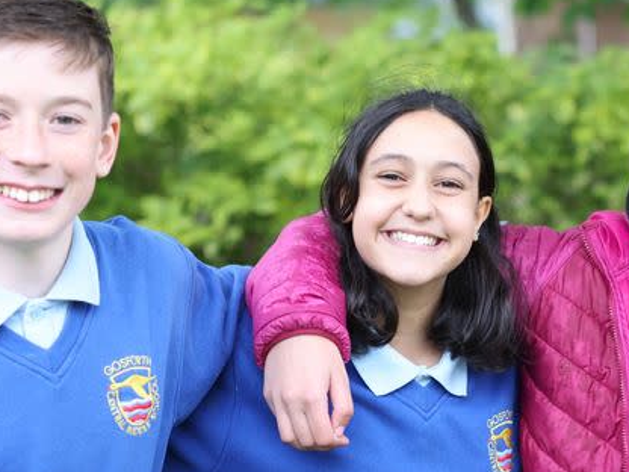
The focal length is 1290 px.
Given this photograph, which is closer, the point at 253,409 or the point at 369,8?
the point at 253,409

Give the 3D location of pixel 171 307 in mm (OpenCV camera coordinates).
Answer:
(-235, 118, 2154)

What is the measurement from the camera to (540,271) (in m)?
2.44

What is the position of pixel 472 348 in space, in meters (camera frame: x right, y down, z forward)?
(0.28, 0.20, 2.29)

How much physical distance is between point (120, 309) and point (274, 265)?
320mm

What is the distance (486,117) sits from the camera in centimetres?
428

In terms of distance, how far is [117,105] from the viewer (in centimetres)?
404

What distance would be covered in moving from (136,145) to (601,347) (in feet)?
7.30

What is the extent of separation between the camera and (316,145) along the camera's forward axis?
3.87 metres

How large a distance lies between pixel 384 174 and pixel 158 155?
6.60 feet

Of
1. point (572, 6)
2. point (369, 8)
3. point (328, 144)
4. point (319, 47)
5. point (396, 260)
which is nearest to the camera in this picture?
point (396, 260)

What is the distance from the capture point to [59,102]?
2.00 meters

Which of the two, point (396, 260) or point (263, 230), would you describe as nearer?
point (396, 260)

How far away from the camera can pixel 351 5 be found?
2258cm

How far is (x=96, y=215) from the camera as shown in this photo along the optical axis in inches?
162

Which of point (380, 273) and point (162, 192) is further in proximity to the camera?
point (162, 192)

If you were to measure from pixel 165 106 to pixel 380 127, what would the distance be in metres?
1.77

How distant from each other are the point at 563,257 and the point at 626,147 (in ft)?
5.77

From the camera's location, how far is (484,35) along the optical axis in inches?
169

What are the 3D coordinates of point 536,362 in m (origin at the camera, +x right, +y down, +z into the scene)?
(0.41, 0.23, 2.34)

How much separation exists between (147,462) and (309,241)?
529 mm

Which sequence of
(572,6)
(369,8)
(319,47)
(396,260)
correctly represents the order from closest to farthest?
(396,260) → (319,47) → (572,6) → (369,8)

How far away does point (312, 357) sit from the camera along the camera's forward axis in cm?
208
